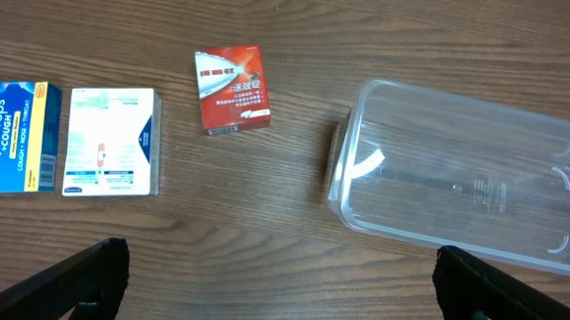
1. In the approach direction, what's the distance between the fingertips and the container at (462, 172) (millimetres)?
Approx. 251 mm.
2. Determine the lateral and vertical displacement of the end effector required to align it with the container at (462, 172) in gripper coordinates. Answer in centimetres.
Right by 21.4 cm / down by 12.3 cm.
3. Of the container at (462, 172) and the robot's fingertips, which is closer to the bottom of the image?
The robot's fingertips.
